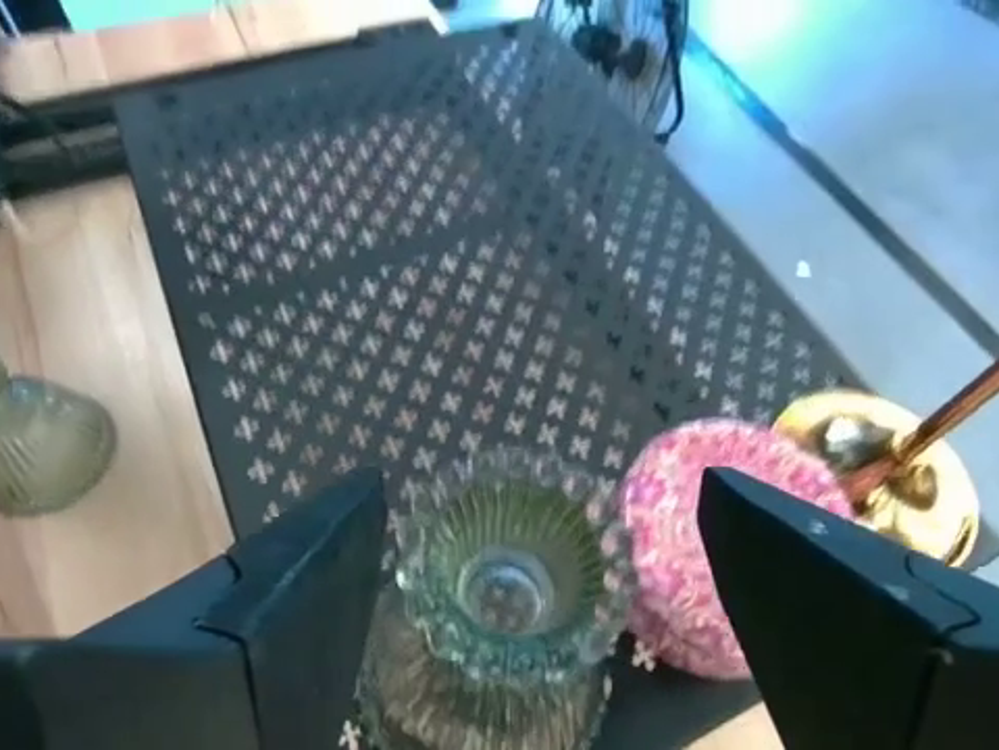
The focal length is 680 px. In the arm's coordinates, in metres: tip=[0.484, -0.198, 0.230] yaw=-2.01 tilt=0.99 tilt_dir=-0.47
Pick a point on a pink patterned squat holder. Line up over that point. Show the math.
Pink patterned squat holder: pixel (679, 626)
Where the gripper would land: (514, 646)
Gap right in the picture ≈ 0.035 m
Gap up in the picture ≈ -0.004 m
Picture right, in the arm's axes = (cos(yaw), sin(yaw)) = (cos(-2.01), sin(-2.01)) = (-0.425, -0.905)
Picture up, in the arm's axes = (-sin(yaw), cos(yaw)) = (0.905, -0.425)
Move = gap right × picture right + gap up × picture up = 0.035 × (-0.425, -0.905) + (-0.004) × (0.905, -0.425) = (-0.018, -0.030) m
New position = tip + move = (0.484, -0.198) + (-0.018, -0.030) = (0.466, -0.228) m
Distance to move = √((-0.018)² + (-0.030)²) = 0.035 m
Lined up before the move (within 0.02 m)? 0.035 ≥ 0.02, so no
